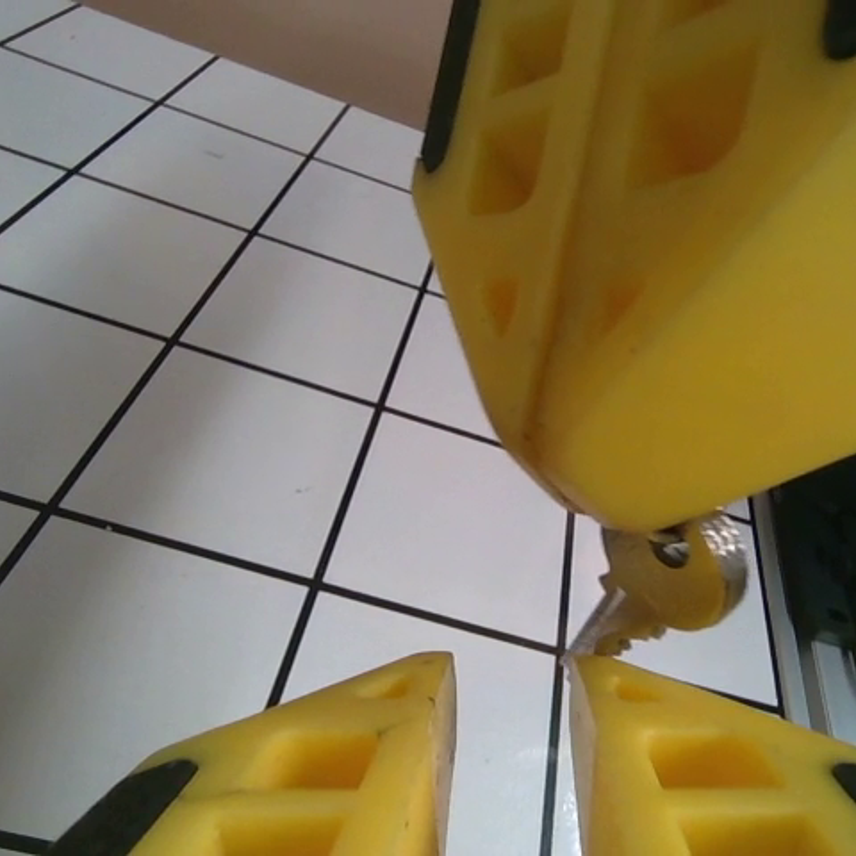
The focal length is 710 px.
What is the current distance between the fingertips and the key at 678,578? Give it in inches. 1.4
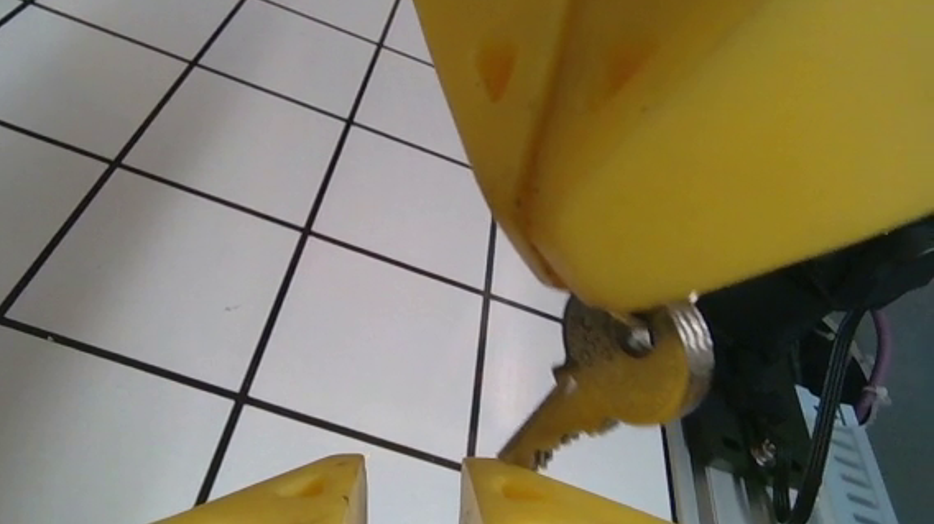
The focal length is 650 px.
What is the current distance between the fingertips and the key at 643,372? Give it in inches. 1.7
